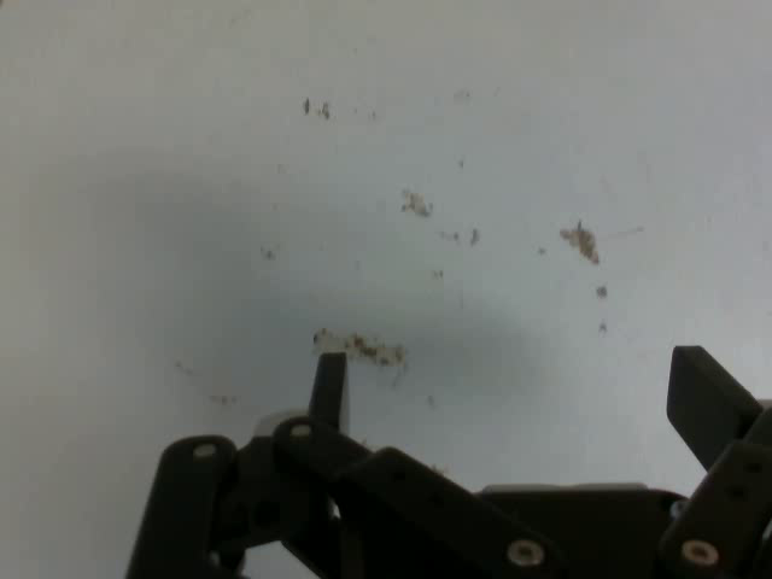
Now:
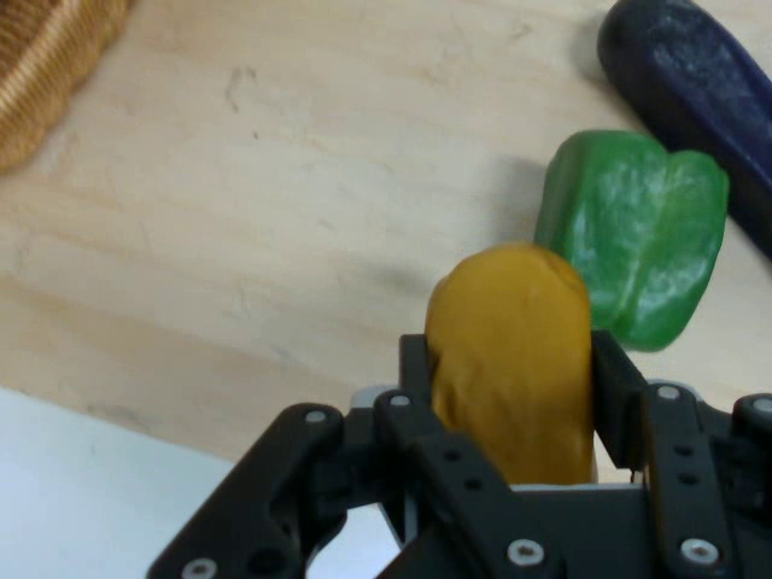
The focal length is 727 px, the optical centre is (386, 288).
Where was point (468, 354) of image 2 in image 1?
out of view
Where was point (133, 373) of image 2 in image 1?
out of view
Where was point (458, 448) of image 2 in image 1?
on the gripper
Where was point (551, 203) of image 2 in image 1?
out of view
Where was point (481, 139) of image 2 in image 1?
out of view
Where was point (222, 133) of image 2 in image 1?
out of view
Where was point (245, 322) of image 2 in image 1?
out of view
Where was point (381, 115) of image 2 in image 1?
out of view
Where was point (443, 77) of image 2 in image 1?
out of view
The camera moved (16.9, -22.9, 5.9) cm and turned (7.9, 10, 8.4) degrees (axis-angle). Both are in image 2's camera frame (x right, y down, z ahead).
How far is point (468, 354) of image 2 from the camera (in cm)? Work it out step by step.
Match in image 1: out of view, so can't triangulate
Depth ≈ 17.8 cm
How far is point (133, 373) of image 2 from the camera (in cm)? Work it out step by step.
Match in image 1: out of view, so can't triangulate
Depth ≈ 31.5 cm
